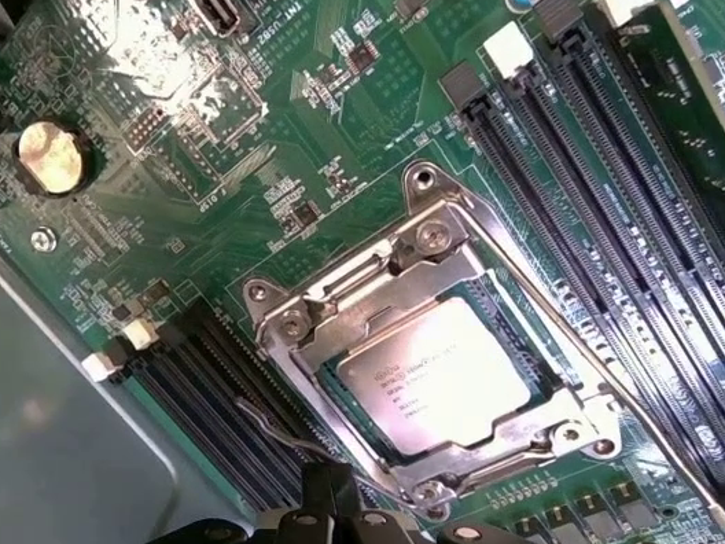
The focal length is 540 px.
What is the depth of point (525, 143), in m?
0.13
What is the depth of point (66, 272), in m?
0.17
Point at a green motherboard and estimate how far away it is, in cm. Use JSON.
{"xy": [260, 142], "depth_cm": 14.3}
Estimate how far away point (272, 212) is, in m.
0.15
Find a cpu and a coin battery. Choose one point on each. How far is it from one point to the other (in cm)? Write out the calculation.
Cpu: pixel (431, 375), depth ~ 15.2 cm
Coin battery: pixel (50, 155), depth ~ 15.3 cm
Difference across the image ~ 12.5 cm
Depth difference = 15.3 - 15.2 = 0.1 cm
Distance = sqrt(difference across the image**2 + depth difference**2) = sqrt(12.5**2 + 0.1**2) = 12.5 cm
